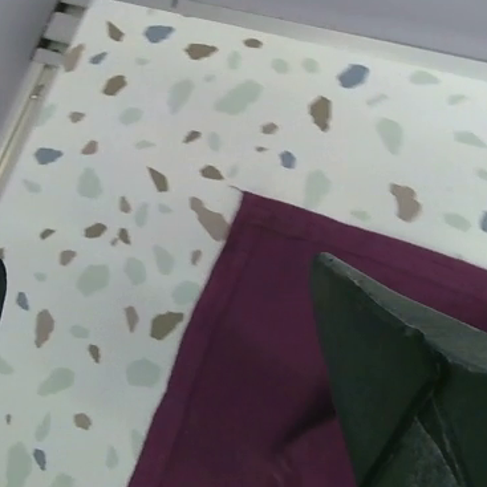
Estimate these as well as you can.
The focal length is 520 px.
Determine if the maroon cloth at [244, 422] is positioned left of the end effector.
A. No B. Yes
A
